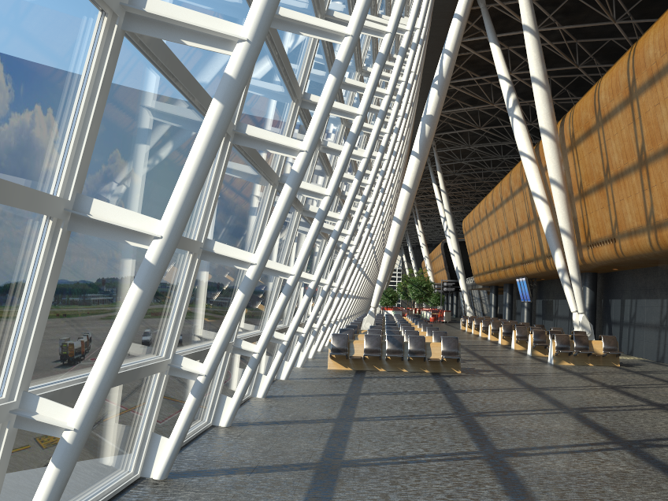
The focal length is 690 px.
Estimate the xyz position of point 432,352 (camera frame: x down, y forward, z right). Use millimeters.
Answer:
(2500, 16815, 2426)

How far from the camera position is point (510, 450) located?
786cm

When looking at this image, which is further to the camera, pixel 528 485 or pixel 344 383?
pixel 344 383

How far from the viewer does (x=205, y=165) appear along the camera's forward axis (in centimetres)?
376

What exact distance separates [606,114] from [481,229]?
83.4 feet

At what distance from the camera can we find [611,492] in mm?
6143

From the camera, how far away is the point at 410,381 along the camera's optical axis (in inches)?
574

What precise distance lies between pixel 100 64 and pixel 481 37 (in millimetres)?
34198

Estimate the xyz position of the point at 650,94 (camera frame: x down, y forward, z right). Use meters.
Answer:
(-3.61, 16.22, 7.32)

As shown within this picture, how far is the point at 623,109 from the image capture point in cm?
1793

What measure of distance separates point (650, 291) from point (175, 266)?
20.0 m

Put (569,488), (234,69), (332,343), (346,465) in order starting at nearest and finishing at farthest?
(234,69) → (569,488) → (346,465) → (332,343)

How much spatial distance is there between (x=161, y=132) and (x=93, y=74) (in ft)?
3.96

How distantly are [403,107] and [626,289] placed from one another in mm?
12355

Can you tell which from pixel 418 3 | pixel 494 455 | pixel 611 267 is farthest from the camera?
pixel 611 267

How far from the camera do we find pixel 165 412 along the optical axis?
7033 mm

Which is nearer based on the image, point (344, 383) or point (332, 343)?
point (344, 383)

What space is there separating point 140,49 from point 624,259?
1886 cm

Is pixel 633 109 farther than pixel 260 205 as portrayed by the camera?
Yes

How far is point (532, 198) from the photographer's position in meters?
29.5

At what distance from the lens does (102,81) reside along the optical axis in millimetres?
3829

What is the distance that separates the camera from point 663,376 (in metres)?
16.7

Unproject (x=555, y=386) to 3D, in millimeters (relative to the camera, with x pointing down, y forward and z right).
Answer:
(2856, 14292, 4673)
